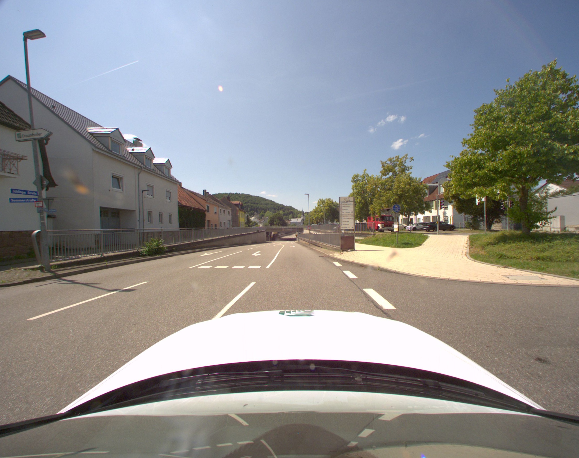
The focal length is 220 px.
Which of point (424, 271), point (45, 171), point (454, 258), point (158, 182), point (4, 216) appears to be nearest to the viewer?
point (424, 271)

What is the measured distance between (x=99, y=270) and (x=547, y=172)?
62.5ft

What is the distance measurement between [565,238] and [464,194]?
4189 mm

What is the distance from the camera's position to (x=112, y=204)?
1845cm

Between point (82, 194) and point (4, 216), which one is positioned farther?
point (82, 194)

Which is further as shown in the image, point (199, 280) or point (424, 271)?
point (424, 271)

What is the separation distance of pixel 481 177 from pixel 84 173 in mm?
25681

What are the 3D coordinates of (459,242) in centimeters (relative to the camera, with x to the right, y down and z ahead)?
(1079, 96, 1410)

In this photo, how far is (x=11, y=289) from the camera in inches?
234

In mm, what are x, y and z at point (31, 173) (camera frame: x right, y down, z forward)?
(-14984, -3063, 12395)

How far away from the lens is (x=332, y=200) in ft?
161

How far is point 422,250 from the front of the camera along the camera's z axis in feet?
41.8

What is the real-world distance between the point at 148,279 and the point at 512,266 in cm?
1198

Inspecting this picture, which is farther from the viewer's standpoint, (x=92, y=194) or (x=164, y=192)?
(x=164, y=192)

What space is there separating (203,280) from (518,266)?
10145 millimetres

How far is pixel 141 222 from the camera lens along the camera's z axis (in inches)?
869

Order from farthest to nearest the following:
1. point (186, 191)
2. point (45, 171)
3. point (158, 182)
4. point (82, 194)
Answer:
point (186, 191), point (158, 182), point (82, 194), point (45, 171)

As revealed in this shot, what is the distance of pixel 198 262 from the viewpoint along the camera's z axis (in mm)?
11484

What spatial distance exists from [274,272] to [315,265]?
2619 mm

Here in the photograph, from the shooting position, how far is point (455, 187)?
1148 cm

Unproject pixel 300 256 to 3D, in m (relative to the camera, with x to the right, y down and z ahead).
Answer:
(0.47, 1.93, 14.55)

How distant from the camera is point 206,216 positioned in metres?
41.7

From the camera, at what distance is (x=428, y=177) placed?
51898 mm
